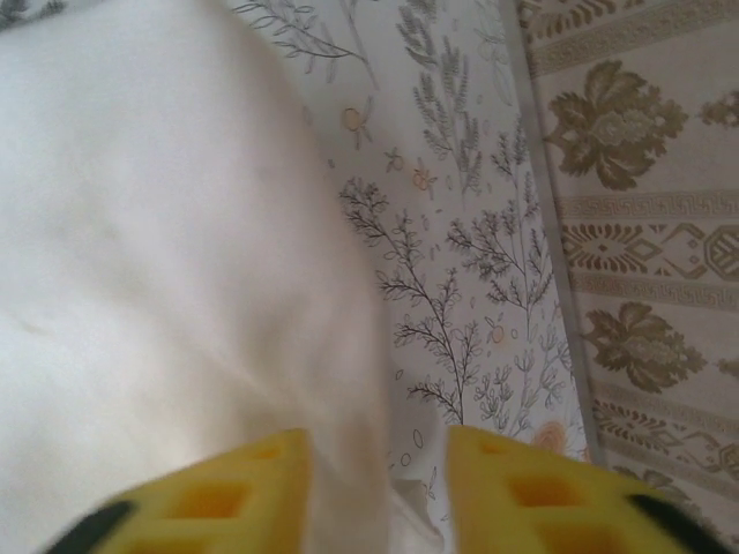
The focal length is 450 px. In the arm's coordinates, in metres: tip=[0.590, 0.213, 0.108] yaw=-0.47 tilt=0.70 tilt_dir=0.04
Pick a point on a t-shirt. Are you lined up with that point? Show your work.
T-shirt: pixel (150, 231)
Where the gripper would land, going straight down: (254, 367)
Error right in the image ≈ -0.025 m
Error up in the image ≈ 0.045 m
Image right, in the arm's axes = (cos(yaw), sin(yaw)) = (cos(-0.47), sin(-0.47)) = (0.892, -0.453)
Image up, in the arm's axes = (-sin(yaw), cos(yaw)) = (0.453, 0.892)
Move = error right * image right + error up * image up = -0.025 * (0.892, -0.453) + 0.045 * (0.453, 0.892) = (-0.002, 0.051) m
Goal = tip + move = (0.590, 0.213) + (-0.002, 0.051) = (0.588, 0.264) m
Length of the move = sqrt((-0.002)^2 + 0.051^2) = 0.051 m
Lined up (within 0.02 m)? 0.051 >= 0.02, so no
